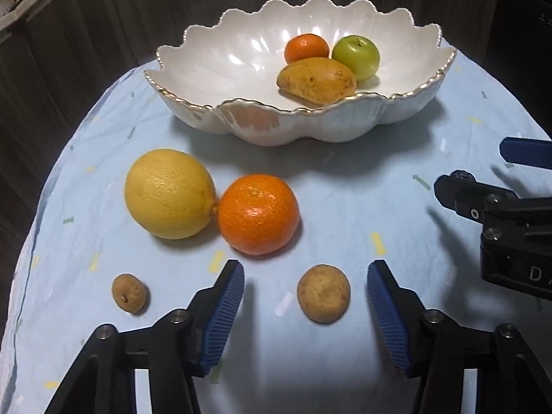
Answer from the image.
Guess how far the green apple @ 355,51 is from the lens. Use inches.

about 8.5 in

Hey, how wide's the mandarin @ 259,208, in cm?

about 4.4 cm

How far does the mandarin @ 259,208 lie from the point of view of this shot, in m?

about 0.132 m

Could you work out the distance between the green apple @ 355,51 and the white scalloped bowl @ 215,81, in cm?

about 15.2 cm

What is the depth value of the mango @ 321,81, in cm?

about 20.0 cm

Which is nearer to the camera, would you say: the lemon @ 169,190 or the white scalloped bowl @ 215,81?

the lemon

